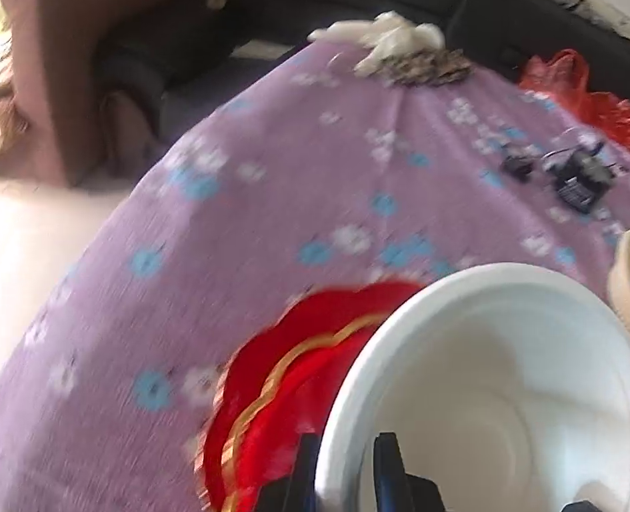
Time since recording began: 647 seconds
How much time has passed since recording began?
647 seconds have passed since recording began.

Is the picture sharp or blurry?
Somewhat blurry

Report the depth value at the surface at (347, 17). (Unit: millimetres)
approximately 1252 mm

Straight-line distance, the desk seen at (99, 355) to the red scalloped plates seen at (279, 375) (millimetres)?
approximately 119 mm

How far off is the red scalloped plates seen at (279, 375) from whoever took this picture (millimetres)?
approximately 167 mm

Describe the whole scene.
A table covered with a purple floral cloth holds a white bowl-like container over a red and gold scalloped dish. Farther back are small black objects, a red plastic bag and a pale crumpled item. Dark seating is visible behind the table, and black gripper tips show at the bottom.

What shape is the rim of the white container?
Round

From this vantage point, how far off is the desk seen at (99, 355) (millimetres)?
approximately 209 mm

